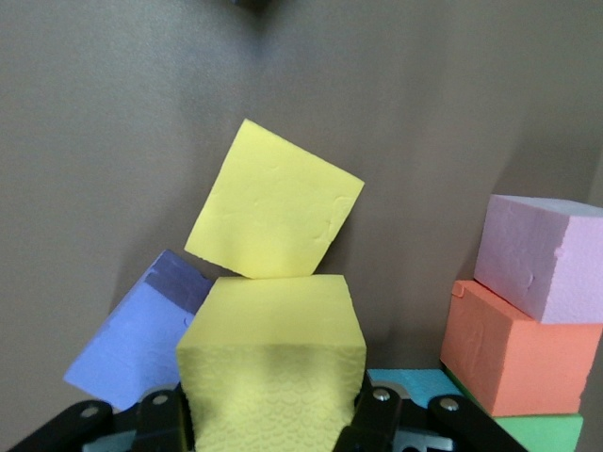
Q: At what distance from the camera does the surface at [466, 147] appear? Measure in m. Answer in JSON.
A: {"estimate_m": 0.227}
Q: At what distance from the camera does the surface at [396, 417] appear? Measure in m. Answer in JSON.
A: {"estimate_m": 0.102}
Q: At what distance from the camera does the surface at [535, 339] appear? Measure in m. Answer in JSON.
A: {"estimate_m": 0.198}
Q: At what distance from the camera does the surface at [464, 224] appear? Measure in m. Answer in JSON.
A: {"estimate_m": 0.240}
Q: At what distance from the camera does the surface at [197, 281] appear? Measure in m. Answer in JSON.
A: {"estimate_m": 0.203}
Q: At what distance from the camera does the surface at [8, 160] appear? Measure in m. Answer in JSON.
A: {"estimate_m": 0.191}
